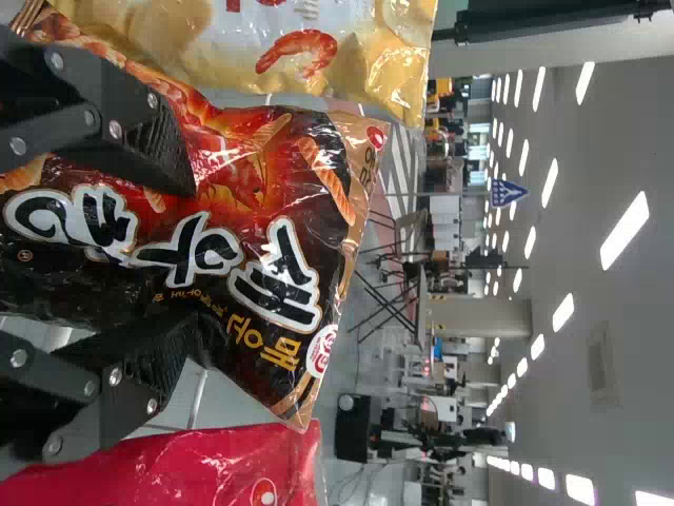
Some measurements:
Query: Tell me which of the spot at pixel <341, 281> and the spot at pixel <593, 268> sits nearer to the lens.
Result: The spot at pixel <341, 281>.
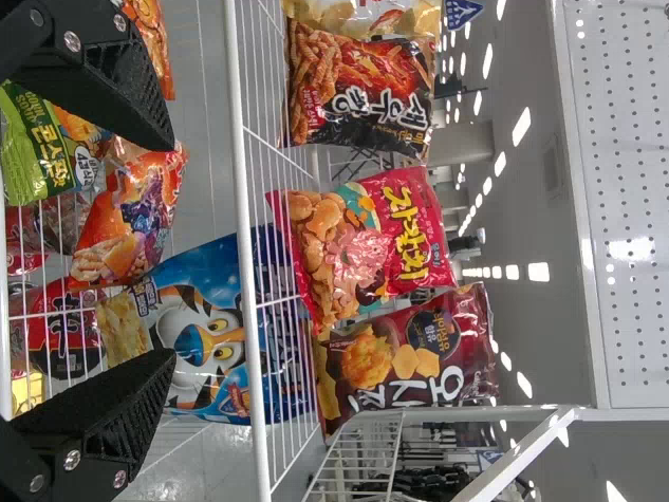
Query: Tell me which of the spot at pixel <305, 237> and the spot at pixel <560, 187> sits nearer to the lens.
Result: The spot at pixel <305, 237>.
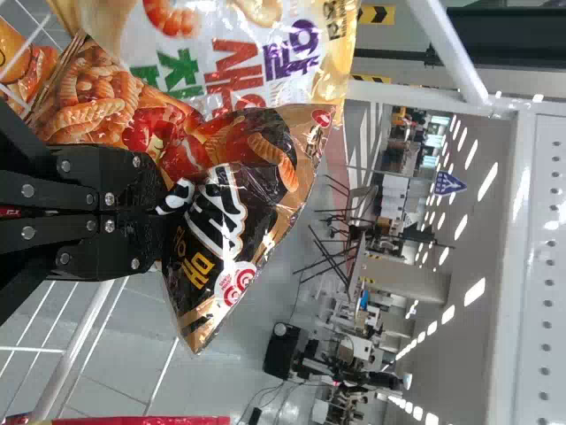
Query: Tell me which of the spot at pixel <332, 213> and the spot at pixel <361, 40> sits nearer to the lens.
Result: The spot at pixel <361, 40>.
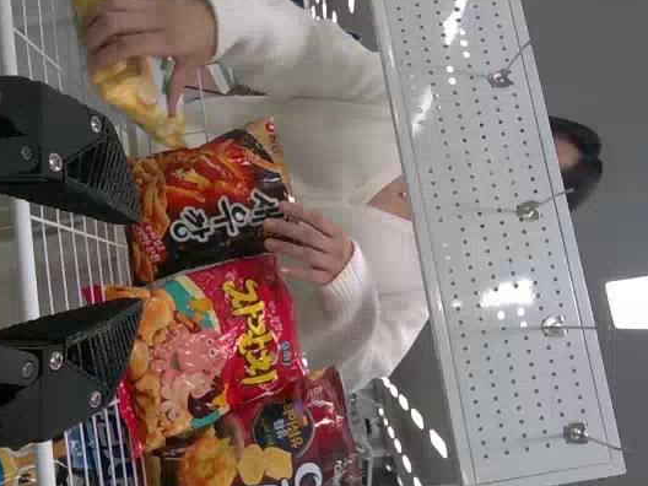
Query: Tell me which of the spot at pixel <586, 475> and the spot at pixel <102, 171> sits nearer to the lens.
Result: The spot at pixel <102, 171>.
